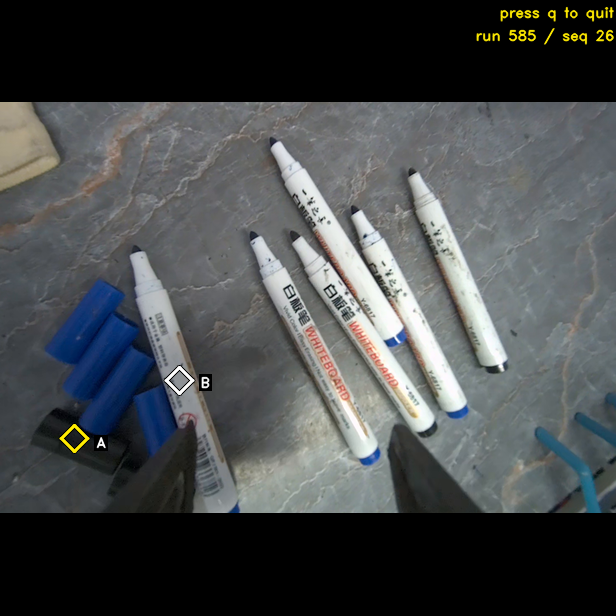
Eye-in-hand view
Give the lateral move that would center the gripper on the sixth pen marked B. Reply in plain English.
Something like 5 cm to the left.

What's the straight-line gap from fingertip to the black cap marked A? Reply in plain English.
Approximately 9 cm.

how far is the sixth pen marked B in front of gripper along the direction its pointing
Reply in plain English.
4 cm more.

